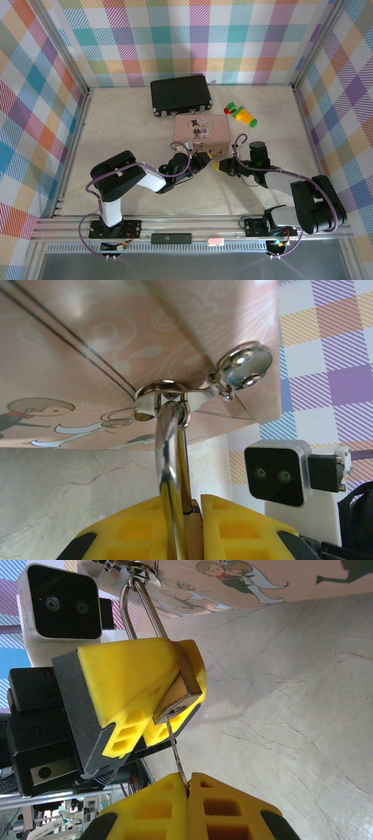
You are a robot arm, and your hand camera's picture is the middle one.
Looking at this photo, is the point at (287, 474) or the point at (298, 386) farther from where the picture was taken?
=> The point at (298, 386).
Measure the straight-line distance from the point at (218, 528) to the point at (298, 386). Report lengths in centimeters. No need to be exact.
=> 60 centimetres.
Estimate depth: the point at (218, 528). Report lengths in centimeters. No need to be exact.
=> 6 centimetres.
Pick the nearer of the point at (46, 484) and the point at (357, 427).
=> The point at (46, 484).
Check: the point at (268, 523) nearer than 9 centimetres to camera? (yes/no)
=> Yes.
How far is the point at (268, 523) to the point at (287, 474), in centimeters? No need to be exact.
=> 10 centimetres.
